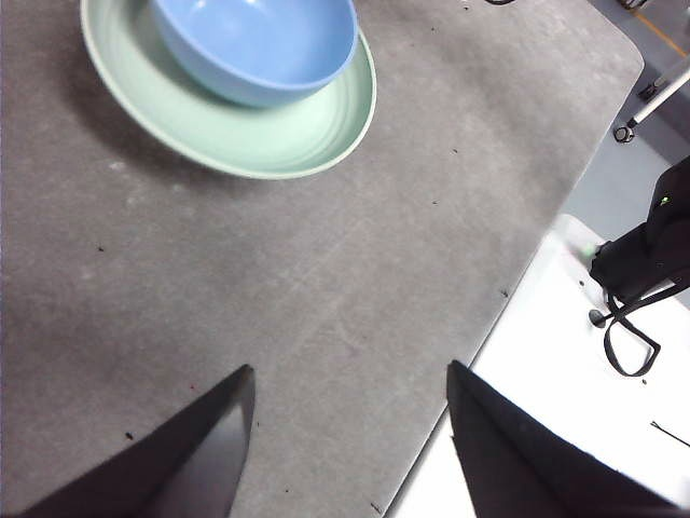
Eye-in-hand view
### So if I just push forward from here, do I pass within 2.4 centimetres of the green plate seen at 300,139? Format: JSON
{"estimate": false}

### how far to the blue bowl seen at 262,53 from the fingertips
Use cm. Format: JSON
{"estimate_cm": 35.3}

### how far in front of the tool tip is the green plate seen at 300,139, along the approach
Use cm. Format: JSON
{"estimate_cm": 31.4}

